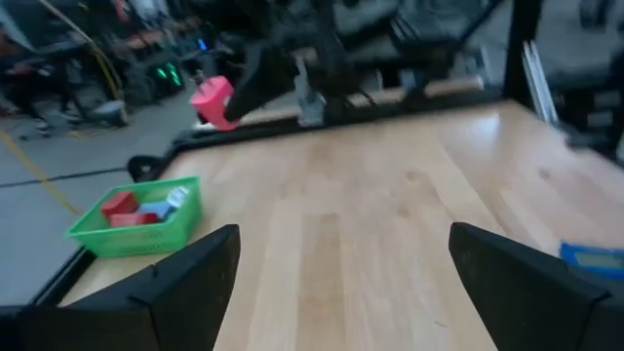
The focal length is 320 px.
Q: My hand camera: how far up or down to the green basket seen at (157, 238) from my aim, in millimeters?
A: down: 158
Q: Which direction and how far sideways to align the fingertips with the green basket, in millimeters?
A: left: 217
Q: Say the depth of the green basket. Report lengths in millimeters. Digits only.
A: 411
